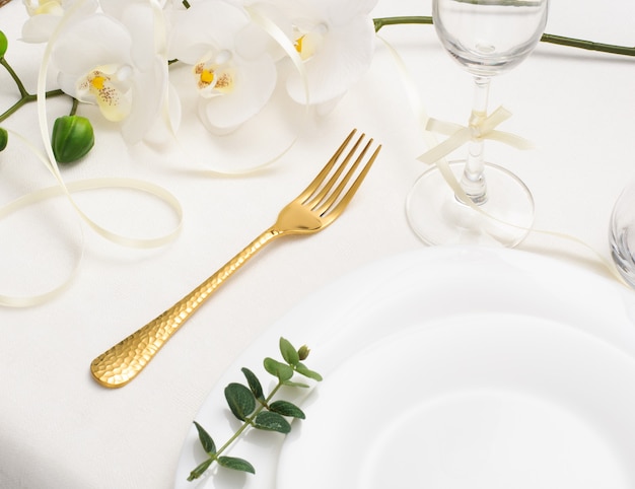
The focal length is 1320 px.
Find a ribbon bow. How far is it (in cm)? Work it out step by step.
Location: (471, 135)
Edge pixels: (417, 158), (531, 142)
Size in pixels = sqrt((531 - 417)^2 + (158 - 142)^2) = 115 px
Physical size ≈ 6.2 cm
Distance from the camera = focal length * physical size / size in pixels = 1320 * 6.2 / 115 = 71.2 cm
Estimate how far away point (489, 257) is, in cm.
64.9
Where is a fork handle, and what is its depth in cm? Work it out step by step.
Location: (165, 325)
Edge pixels: (98, 381), (275, 229)
Size in pixels = sqrt((275 - 98)^2 + (381 - 229)^2) = 233 px
Physical size ≈ 11.7 cm
Distance from the camera = focal length * physical size / size in pixels = 1320 * 11.7 / 233 = 66.3 cm
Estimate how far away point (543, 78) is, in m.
0.792
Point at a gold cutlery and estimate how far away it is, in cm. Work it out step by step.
Location: (285, 225)
Edge pixels: (98, 381), (380, 146)
Size in pixels = sqrt((380 - 98)^2 + (381 - 146)^2) = 367 px
Physical size ≈ 19.1 cm
Distance from the camera = focal length * physical size / size in pixels = 1320 * 19.1 / 367 = 68.7 cm
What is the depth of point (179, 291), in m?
0.688
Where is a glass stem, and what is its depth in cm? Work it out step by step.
Location: (476, 145)
Edge pixels: (474, 202), (481, 76)
Size in pixels = sqrt((481 - 474)^2 + (202 - 76)^2) = 126 px
Physical size ≈ 6.9 cm
Distance from the camera = focal length * physical size / size in pixels = 1320 * 6.9 / 126 = 72.3 cm
